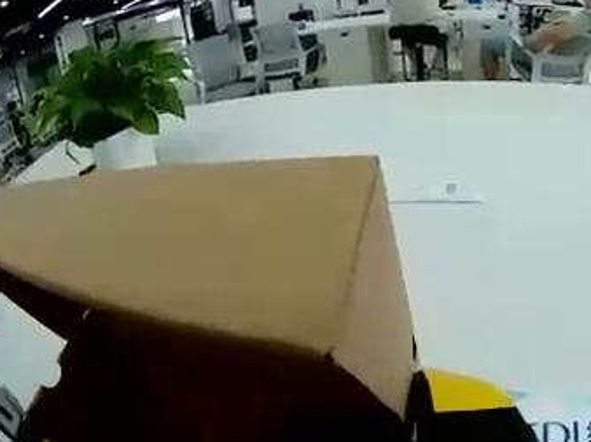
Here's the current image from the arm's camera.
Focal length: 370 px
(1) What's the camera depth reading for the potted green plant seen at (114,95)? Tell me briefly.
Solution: It's 62.9 cm away.
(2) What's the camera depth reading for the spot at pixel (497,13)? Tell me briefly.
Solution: It's 226.5 cm away.
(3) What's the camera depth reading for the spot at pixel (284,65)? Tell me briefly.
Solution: It's 308.4 cm away.
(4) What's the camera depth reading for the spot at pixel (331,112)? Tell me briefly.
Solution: It's 84.4 cm away.
